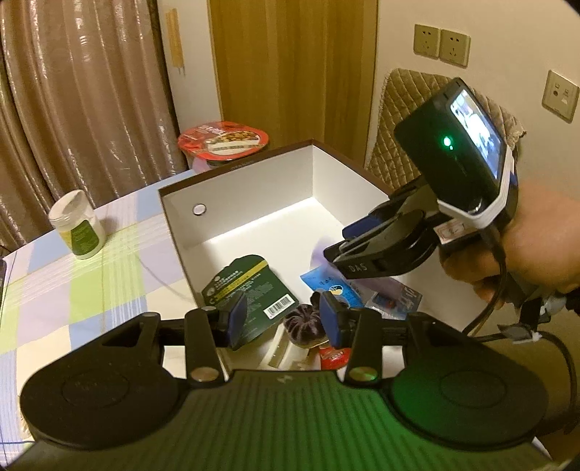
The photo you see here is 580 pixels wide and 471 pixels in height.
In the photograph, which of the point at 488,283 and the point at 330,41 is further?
the point at 330,41

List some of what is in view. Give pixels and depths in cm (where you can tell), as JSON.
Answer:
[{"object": "brown-rimmed white cardboard box", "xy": [254, 203], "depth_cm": 41.7}, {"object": "dark purple fabric scrunchie", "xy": [303, 325], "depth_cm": 24.9}, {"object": "dark green flat card packet", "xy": [250, 290]}]

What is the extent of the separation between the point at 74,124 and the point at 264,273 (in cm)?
134.6

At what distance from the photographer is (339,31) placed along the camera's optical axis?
0.572m

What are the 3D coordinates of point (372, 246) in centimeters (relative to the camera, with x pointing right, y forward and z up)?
(5.8, 17.2, -1.0)

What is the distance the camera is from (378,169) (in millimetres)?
789

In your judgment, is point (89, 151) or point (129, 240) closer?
point (129, 240)

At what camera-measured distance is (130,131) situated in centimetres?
115.1

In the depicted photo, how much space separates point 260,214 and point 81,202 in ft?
1.032

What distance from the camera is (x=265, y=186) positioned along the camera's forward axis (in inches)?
16.09

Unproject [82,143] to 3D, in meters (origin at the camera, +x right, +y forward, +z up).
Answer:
(-1.033, 1.046, 0.451)

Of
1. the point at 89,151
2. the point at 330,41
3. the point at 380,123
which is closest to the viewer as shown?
the point at 330,41

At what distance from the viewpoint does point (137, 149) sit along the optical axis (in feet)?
4.048

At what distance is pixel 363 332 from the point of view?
0.267 ft

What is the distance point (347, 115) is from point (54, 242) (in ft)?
2.826

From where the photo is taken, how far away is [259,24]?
47.0 centimetres

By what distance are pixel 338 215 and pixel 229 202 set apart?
17.2 cm

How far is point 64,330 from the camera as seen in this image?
28.9 centimetres
